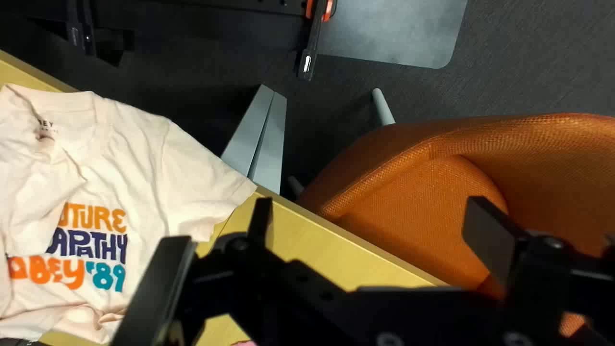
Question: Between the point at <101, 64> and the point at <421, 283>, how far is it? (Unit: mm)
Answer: 1163

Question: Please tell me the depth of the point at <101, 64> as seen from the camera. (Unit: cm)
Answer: 115.0

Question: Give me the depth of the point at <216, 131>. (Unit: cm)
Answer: 124.1

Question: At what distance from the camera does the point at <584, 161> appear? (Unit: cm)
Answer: 53.1

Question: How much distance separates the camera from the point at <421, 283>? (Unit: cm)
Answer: 58.3

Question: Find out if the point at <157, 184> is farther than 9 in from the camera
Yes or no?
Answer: Yes

